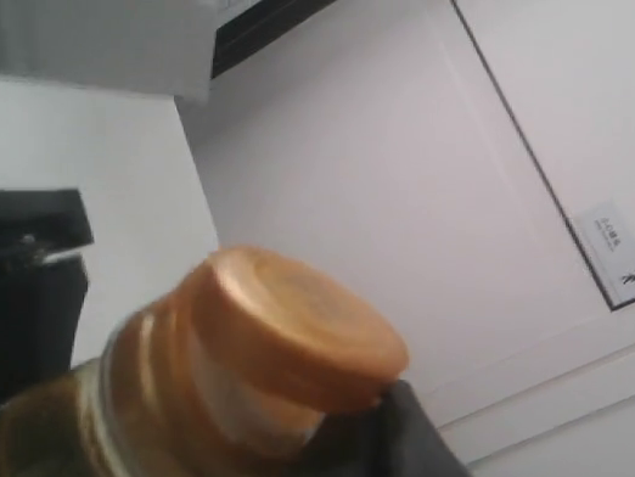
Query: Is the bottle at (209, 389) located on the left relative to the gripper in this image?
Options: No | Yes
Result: Yes
